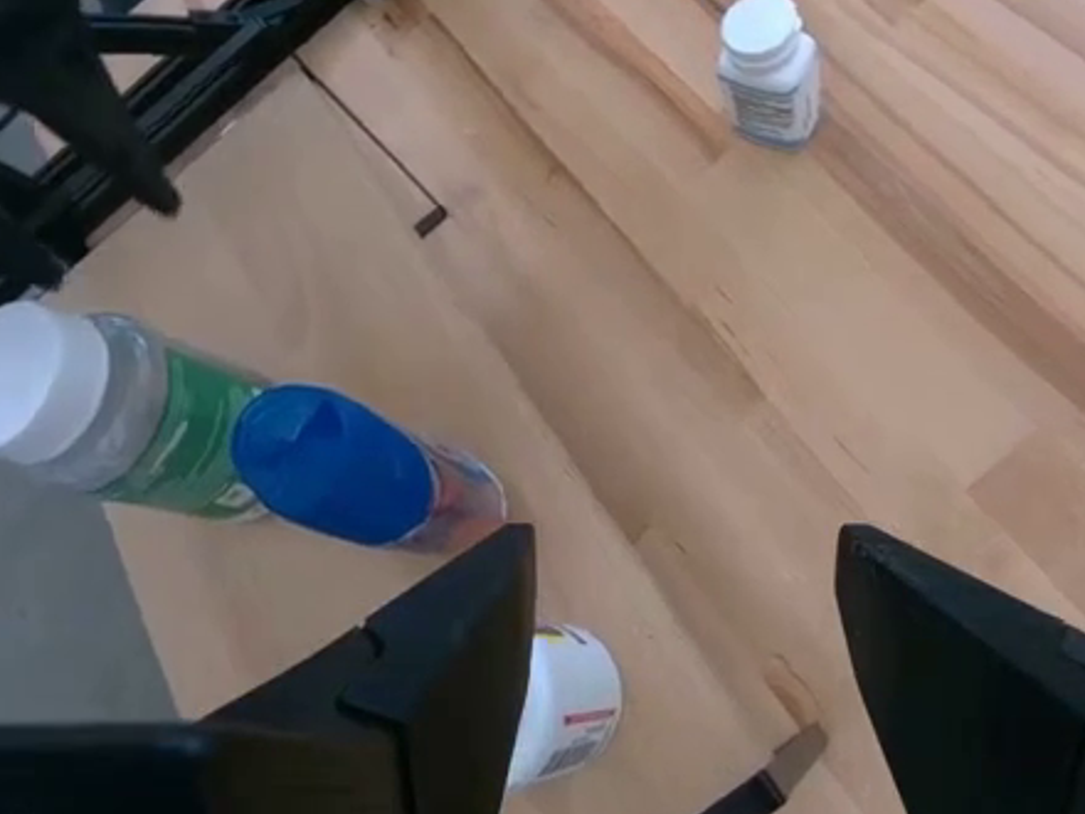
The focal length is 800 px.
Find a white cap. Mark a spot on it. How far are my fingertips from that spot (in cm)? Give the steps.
Where the fingertips would meet: pixel (698, 553), depth: about 10.9 cm
White cap: pixel (30, 361), depth: about 25.5 cm
Ahead = object depth - fingertip depth = 25.5 - 10.9 = 14.6 cm
Right of the fingertips: about -20.0 cm
Down from the fingertips: about -3.6 cm
Distance = sqrt(ahead^2 + right^2 + down^2) = sqrt(14.6^2 + (-20.0)^2 + (-3.6)^2) = 25.0 cm
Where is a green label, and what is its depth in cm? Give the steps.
Location: (186, 482)
Edge pixels: (174, 508), (224, 371)
Span in the image = sqrt((224 - 174)^2 + (508 - 371)^2) = 146 px
True span: about 5.3 cm
Depth = focal length * true span / span in the image = 800 * 5.3 / 146 = 29.0 cm
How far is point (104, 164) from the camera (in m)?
0.257
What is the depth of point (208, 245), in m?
0.400
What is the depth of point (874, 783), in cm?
37.8
